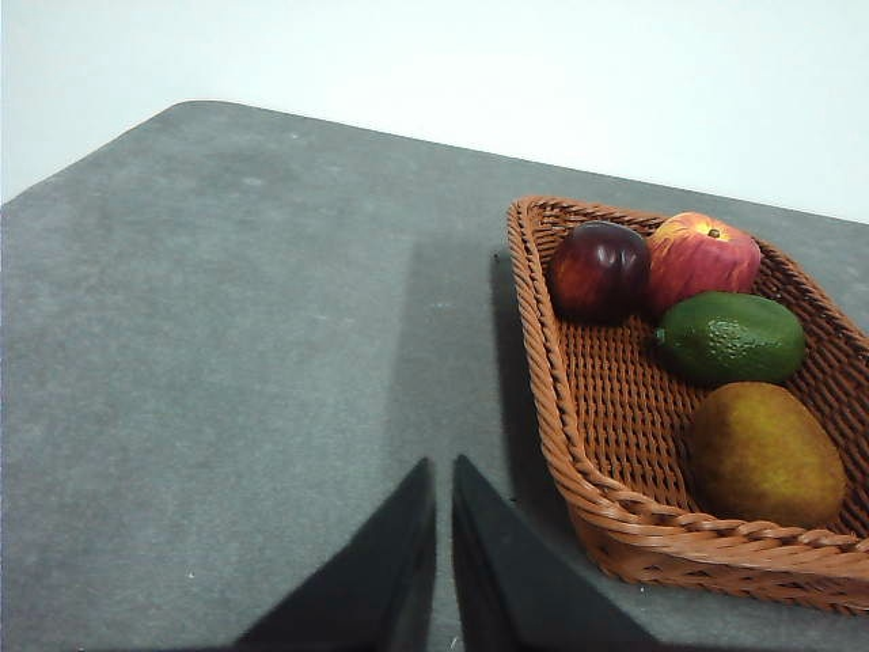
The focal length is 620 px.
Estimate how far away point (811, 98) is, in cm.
67.2
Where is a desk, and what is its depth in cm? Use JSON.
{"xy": [204, 353], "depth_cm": 31.5}
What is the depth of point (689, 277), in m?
0.374
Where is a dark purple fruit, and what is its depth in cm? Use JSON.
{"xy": [596, 269], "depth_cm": 36.6}
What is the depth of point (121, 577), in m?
0.210
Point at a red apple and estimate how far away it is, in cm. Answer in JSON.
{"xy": [699, 257], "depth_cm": 37.1}
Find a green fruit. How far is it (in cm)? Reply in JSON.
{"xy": [731, 337], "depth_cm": 33.3}
